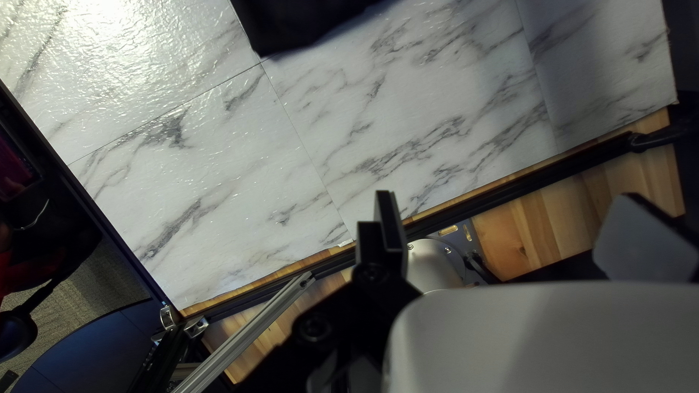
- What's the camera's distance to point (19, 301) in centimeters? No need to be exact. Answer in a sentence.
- From where the picture was taken, point (19, 301) is about 172 cm away.
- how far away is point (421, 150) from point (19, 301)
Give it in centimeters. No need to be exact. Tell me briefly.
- Straight-line distance, point (19, 301) to point (421, 150): 202 cm.
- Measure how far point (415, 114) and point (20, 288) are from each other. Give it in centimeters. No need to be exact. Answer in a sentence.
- The distance of point (415, 114) from point (20, 288) is about 119 cm.
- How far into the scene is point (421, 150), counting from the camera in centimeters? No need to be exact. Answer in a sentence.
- From where the picture was taken, point (421, 150) is about 52 cm away.
